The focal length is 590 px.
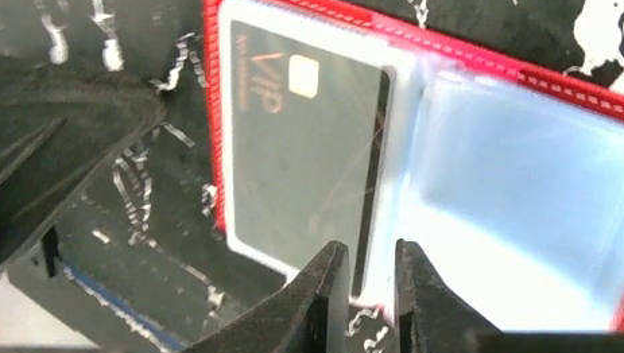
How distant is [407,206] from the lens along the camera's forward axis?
6.67 inches

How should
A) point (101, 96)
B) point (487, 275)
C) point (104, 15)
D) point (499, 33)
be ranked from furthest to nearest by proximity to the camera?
point (104, 15)
point (101, 96)
point (487, 275)
point (499, 33)

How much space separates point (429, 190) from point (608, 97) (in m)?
0.05

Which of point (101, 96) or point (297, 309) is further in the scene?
point (101, 96)

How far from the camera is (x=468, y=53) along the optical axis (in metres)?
0.15

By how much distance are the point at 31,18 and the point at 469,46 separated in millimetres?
194

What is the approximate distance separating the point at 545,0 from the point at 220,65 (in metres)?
0.10

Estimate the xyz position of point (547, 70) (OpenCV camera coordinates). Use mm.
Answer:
(58, -26, 136)

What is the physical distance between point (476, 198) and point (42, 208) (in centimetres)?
14.5

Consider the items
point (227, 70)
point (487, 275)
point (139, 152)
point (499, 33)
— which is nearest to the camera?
point (499, 33)

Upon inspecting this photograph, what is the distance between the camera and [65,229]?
0.34 metres

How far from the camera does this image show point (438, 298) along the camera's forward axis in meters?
0.10

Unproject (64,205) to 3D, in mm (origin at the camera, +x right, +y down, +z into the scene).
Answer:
(-83, 10, 211)

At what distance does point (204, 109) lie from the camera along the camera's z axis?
22.2cm

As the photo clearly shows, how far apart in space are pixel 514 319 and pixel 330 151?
7.3 cm

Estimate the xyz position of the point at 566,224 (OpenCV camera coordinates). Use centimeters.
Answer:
(6.4, 1.2, 14.0)

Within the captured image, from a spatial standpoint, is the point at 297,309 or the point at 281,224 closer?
the point at 297,309

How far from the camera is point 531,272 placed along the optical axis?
15.2cm

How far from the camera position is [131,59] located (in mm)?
233

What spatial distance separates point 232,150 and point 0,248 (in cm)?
8.0

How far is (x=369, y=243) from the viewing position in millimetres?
184

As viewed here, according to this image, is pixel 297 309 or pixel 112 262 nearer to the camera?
pixel 297 309

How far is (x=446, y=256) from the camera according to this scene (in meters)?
0.17
